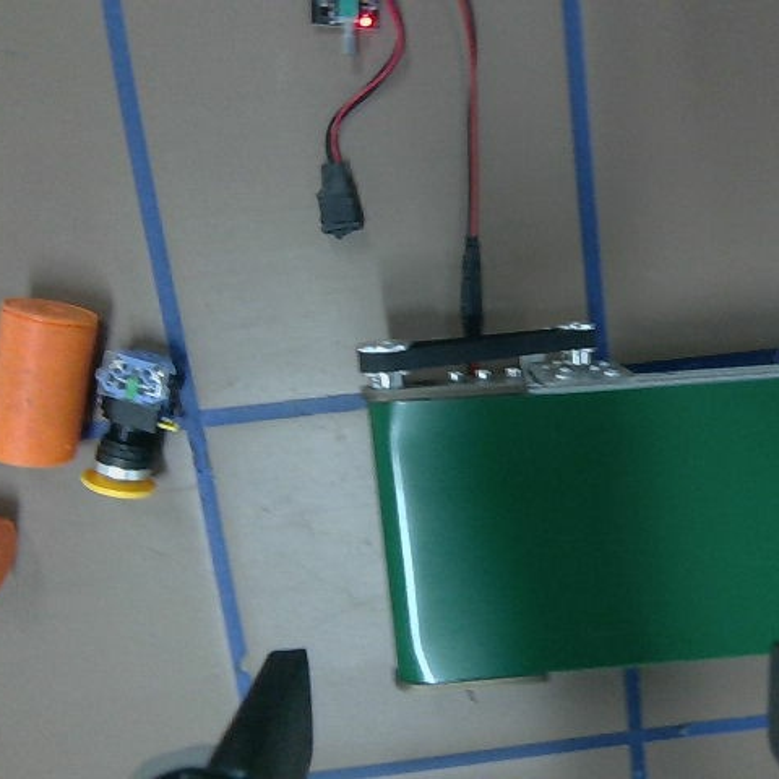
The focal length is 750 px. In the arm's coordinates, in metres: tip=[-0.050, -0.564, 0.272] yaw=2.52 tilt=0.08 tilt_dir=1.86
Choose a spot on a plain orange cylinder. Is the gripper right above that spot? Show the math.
Plain orange cylinder: at (46, 336)
Spot straight below the gripper: (475, 439)
Offset right in the picture ≈ -0.216 m
Offset up in the picture ≈ 0.053 m
Picture right, in the arm's axes = (cos(yaw), sin(yaw)) = (cos(2.52), sin(2.52)) = (-0.813, 0.582)
Picture up, in the arm's axes = (-sin(yaw), cos(yaw)) = (-0.582, -0.813)
Move = offset right · picture right + offset up · picture up = -0.216 · (-0.813, 0.582) + 0.053 · (-0.582, -0.813) = (0.145, -0.169) m
Goal = tip + move = (-0.050, -0.564) + (0.145, -0.169) = (0.095, -0.733) m
Distance to move = √(0.145² + (-0.169)²) = 0.223 m
Lined up (within 0.02 m)? 0.223 ≥ 0.02, so no
